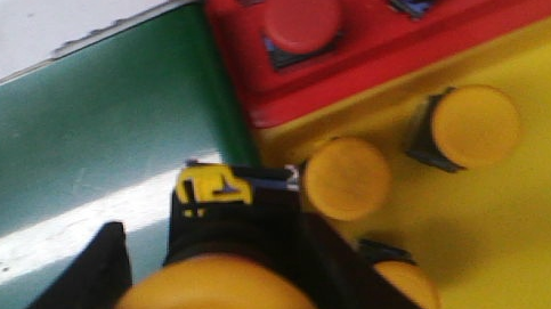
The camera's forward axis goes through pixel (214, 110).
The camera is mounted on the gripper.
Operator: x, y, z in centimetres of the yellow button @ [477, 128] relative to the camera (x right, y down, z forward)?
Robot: 11.5, 0.8, 24.5
